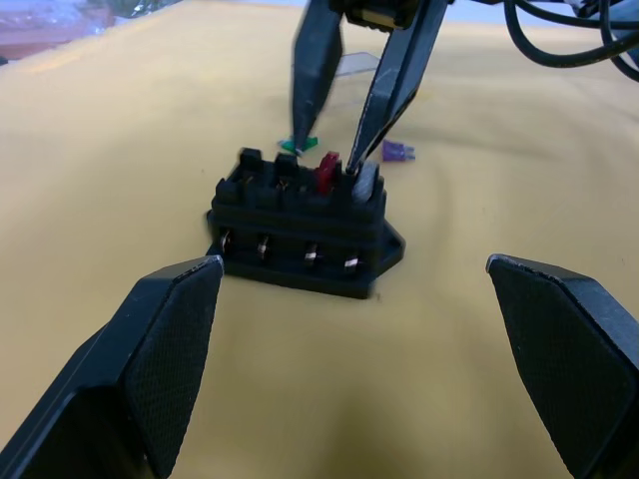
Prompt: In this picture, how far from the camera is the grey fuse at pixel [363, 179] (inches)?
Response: roughly 5.6 in

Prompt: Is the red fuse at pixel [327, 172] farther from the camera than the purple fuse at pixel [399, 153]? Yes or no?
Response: no

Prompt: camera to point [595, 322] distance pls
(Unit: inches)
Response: roughly 2.5 in

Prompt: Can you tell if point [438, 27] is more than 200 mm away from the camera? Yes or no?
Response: no

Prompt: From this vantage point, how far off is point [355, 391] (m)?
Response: roughly 0.119 m

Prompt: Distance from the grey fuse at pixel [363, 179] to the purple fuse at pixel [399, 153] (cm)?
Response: roughly 8.5 cm

